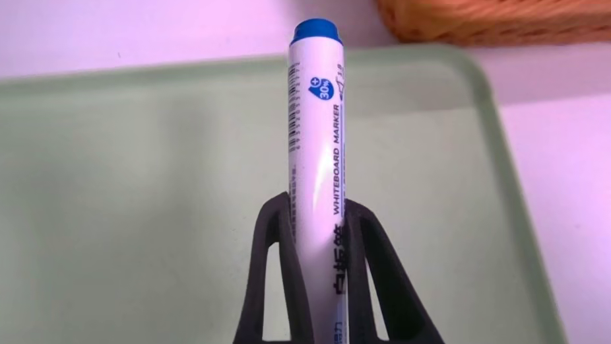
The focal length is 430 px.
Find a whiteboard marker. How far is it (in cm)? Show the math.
Pixel: (317, 201)
Edge pixels: (292, 216), (344, 215)
Span in the image = sqrt((344 - 292)^2 + (216 - 215)^2) = 52 px
Physical span: about 1.4 cm
Distance from the camera = focal length * physical span / span in the image = 430 * 1.4 / 52 = 11.6 cm
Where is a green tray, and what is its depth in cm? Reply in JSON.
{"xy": [60, 247], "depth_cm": 22.5}
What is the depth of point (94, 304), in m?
0.221
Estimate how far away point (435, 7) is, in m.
0.193
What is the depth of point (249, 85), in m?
0.260
